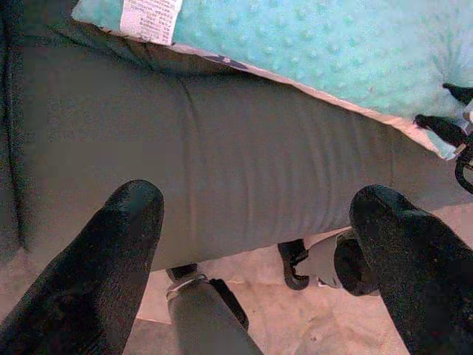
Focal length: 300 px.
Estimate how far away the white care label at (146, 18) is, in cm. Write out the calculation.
Actual span ≈ 4.8 cm
Edge pixels: (122, 14), (175, 23)
Apparent span = √((175 - 122)² + (23 - 14)²) = 54 px
Depth = focal length × actual span / apparent span = 300 × 4.8 / 54 = 26.7 cm
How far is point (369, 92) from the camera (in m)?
0.306
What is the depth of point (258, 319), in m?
0.777
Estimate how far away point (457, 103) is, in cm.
31.3
